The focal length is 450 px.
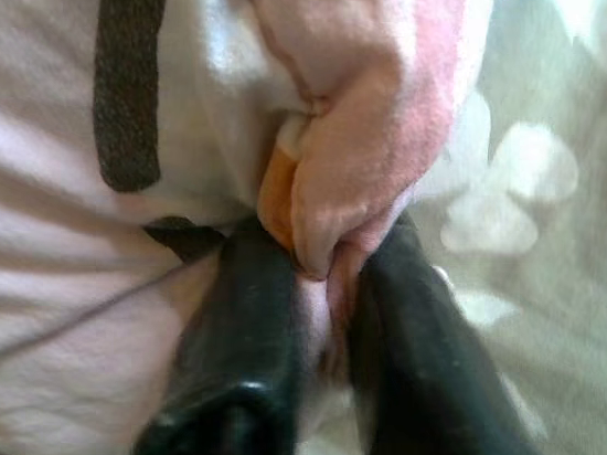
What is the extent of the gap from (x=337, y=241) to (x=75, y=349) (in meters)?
0.064

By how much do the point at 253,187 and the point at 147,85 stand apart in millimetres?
22

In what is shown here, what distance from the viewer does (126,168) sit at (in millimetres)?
74

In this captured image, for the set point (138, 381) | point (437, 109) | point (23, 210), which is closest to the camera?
point (437, 109)

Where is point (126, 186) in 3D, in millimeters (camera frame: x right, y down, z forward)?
(-30, -7, 76)

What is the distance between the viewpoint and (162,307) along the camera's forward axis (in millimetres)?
92

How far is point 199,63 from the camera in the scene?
0.060 metres

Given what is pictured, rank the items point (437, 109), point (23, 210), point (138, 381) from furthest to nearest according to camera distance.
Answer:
point (138, 381) → point (23, 210) → point (437, 109)

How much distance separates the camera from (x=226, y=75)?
0.059 meters

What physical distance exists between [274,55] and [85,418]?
0.091 meters

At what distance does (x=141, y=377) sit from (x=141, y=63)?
0.067m

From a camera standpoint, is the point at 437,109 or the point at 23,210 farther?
the point at 23,210

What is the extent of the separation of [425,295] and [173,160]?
0.145 feet

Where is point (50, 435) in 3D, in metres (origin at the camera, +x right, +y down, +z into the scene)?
(-0.058, 0.047, 0.104)

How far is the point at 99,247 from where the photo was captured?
0.276ft

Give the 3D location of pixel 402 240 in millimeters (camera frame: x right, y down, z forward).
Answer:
(16, 2, 70)

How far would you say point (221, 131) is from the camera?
0.064 m

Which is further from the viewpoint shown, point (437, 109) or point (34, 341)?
point (34, 341)

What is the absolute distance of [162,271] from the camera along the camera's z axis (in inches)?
3.48

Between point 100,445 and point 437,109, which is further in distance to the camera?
point 100,445

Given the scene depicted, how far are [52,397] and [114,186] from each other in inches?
2.13

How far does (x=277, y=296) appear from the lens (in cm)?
6.1

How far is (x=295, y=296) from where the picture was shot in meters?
0.065
